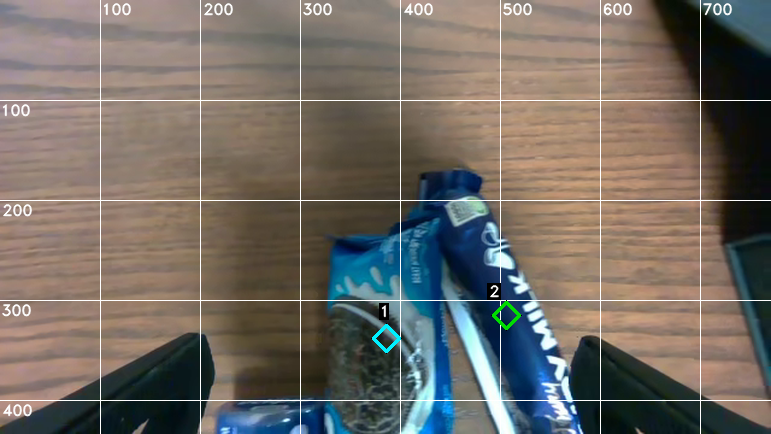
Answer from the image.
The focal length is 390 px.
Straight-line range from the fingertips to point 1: 37 mm.
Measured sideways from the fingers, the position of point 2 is 46 mm to the right.
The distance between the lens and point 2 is 149 mm.
